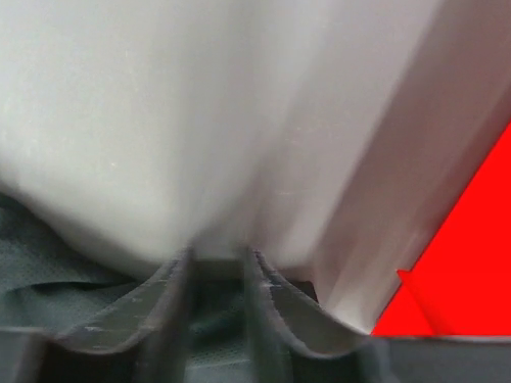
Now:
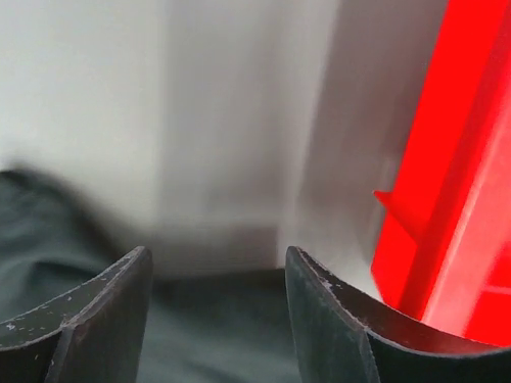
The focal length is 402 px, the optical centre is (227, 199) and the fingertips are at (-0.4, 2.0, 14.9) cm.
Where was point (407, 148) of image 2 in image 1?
[440, 229]
